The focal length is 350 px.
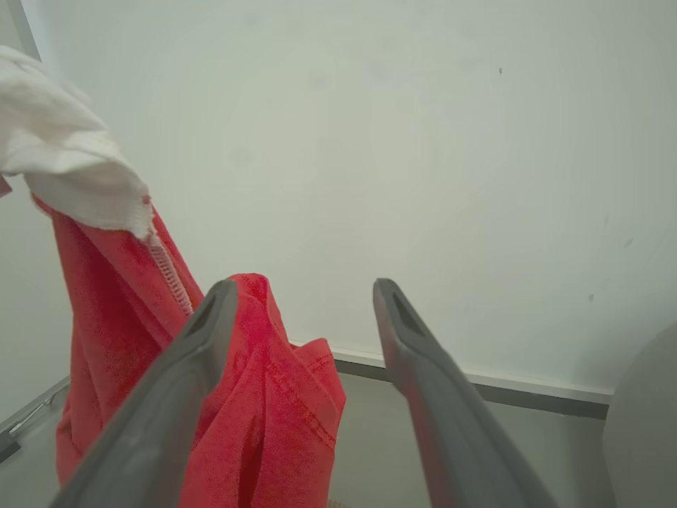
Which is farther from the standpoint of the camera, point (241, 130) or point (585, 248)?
point (241, 130)

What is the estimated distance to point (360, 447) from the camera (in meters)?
0.620

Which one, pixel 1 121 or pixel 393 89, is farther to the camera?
pixel 393 89

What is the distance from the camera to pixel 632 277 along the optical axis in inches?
19.79

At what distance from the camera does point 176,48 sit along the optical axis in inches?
24.50

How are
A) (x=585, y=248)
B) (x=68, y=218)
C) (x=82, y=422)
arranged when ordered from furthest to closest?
1. (x=585, y=248)
2. (x=82, y=422)
3. (x=68, y=218)

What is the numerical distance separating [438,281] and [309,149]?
0.324 m

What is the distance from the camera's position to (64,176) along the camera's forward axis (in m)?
0.107

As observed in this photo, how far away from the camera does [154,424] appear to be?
0.203ft

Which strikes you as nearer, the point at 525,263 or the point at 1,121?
the point at 1,121

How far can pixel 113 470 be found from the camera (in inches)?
2.06

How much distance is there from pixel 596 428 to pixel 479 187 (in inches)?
18.50

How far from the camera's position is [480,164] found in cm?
52.3

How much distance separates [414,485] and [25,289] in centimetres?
88.9

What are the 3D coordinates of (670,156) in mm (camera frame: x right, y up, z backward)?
(410, 120, -438)

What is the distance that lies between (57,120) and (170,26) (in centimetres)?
65.8

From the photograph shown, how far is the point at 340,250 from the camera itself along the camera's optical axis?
2.189 feet

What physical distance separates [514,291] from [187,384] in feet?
1.953

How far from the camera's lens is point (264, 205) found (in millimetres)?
693

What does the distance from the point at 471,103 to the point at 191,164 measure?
21.25 inches

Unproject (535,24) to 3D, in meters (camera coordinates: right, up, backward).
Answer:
(0.239, 0.279, -0.440)

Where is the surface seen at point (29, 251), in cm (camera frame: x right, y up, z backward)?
(-68.1, 0.8, -70.5)

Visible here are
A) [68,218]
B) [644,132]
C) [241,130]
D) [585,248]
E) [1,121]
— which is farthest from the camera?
[241,130]
